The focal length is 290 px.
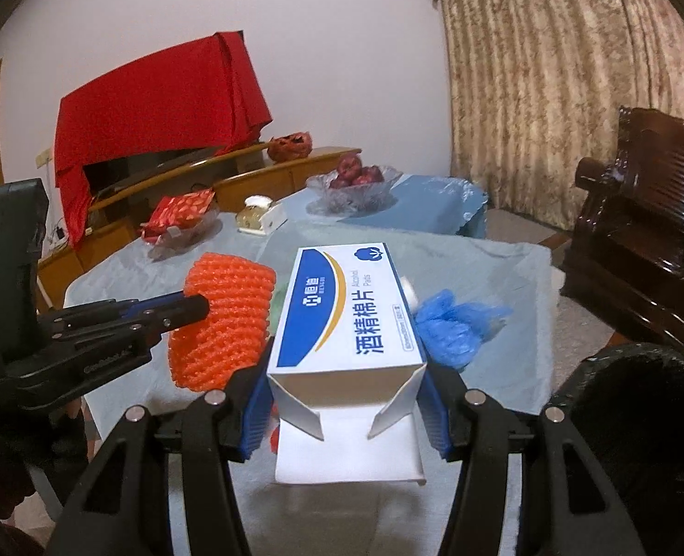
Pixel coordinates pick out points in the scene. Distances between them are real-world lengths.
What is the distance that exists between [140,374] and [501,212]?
2331 mm

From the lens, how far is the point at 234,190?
50.12 inches

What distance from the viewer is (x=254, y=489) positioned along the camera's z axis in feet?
0.61

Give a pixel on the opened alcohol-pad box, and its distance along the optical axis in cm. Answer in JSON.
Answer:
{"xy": [345, 313], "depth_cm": 11.5}

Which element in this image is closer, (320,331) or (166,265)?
(320,331)

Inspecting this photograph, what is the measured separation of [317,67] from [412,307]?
74.35 inches

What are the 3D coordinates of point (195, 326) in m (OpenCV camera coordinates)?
(-0.100, 0.034, 0.173)

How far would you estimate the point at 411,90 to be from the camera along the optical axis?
6.094 feet

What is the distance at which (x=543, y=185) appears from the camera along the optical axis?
5.225 feet

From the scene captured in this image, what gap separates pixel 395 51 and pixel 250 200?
6.284ft

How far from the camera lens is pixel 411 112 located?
1947 mm

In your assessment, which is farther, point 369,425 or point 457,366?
point 457,366

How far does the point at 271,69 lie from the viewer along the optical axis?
1390 millimetres

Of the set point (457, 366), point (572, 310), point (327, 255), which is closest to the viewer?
point (327, 255)

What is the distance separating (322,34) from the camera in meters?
1.40

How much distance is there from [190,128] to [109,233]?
0.65 metres

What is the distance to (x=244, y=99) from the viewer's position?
44.60 inches

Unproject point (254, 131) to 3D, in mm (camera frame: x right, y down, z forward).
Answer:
(-446, -744, 1253)
